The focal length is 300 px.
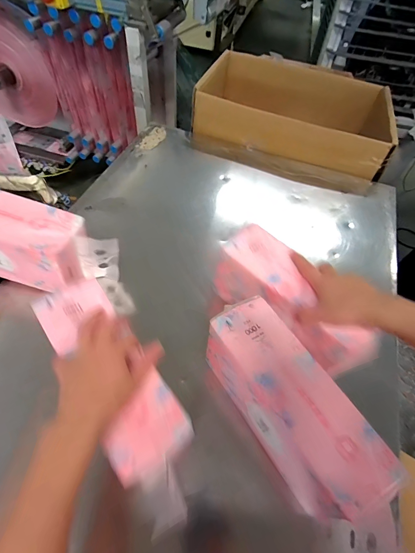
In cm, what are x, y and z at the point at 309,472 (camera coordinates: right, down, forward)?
(11.1, 21.2, 33.0)

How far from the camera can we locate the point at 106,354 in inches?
12.88

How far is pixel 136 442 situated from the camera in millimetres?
321

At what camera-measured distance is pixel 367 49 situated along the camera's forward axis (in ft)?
4.368

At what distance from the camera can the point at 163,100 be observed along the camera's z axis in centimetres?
152.7

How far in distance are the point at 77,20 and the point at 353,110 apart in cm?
105.5

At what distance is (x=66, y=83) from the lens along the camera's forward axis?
1409mm

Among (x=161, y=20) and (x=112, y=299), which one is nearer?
(x=112, y=299)

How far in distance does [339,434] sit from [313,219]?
1.712ft

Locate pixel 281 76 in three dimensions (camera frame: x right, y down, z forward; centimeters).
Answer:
(24.3, -65.6, 100.0)

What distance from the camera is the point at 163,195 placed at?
0.751m

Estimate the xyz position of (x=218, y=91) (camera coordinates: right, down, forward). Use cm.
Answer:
(3.8, -66.1, 108.7)

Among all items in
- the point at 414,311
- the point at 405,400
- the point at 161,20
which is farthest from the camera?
the point at 161,20

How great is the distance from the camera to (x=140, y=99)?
1.229 metres

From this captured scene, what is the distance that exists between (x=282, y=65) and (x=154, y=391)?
3.544 ft

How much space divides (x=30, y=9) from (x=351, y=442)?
1674mm

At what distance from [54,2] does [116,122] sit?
1.596ft

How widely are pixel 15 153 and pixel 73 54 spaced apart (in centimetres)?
71.9

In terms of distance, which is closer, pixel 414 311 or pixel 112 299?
pixel 414 311

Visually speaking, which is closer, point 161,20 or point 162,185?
point 162,185

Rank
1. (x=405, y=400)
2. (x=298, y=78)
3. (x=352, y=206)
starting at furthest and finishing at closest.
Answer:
(x=298, y=78) > (x=405, y=400) > (x=352, y=206)

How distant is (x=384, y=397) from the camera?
1.572 ft

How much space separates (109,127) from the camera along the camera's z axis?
4.944ft
